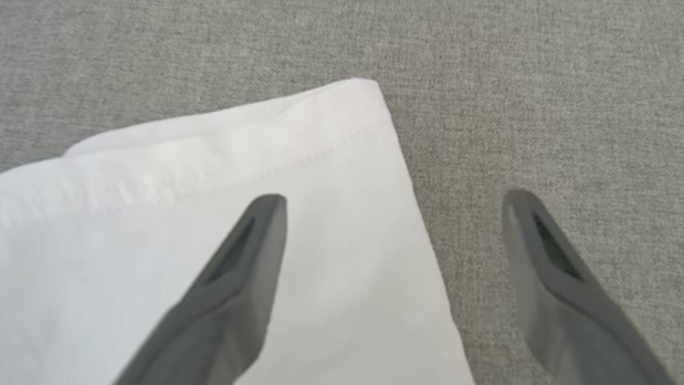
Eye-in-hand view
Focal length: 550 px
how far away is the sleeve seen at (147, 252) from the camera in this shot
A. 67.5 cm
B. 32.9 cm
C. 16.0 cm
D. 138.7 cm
C.
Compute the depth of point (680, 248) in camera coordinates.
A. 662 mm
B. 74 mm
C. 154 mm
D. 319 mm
C.
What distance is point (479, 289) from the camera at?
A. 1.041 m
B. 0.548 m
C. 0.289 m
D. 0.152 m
D.
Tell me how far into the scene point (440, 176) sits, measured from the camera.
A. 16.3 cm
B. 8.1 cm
A.
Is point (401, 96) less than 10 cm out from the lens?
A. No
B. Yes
A.
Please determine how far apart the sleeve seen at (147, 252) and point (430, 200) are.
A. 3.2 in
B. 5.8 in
A.
